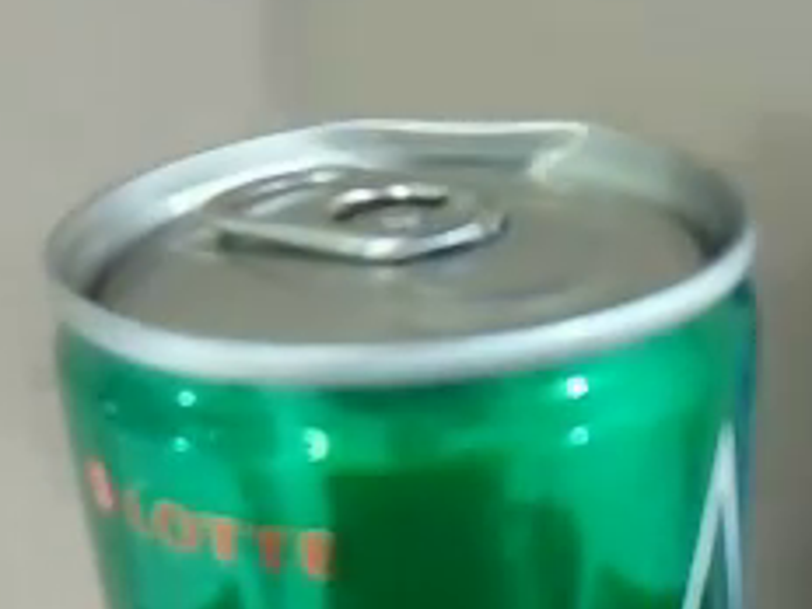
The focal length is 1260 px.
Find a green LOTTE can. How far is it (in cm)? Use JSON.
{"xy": [411, 376], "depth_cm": 8.1}
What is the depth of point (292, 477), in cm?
8.4
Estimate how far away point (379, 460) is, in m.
0.082
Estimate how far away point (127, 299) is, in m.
0.100
